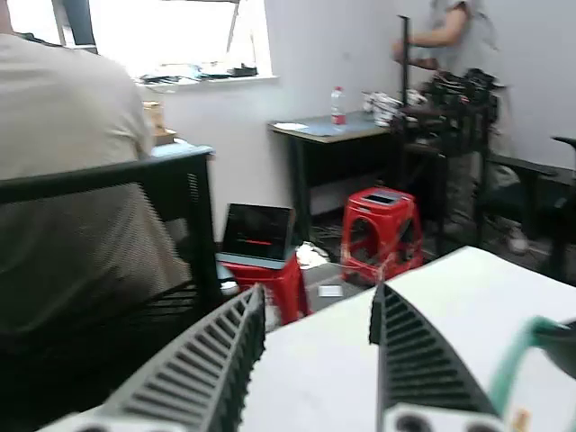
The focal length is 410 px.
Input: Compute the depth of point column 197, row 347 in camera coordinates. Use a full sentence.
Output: In camera coordinates, point column 197, row 347 has a depth of 10.0 centimeters.
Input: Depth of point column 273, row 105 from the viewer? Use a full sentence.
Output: The camera sees point column 273, row 105 at a depth of 248.8 centimeters.
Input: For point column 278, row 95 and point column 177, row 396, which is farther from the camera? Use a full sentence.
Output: Out of point column 278, row 95 and point column 177, row 396, the one further from the camera is point column 278, row 95.
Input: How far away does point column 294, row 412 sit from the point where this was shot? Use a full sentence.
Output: The camera sees point column 294, row 412 at a depth of 42.2 centimeters.
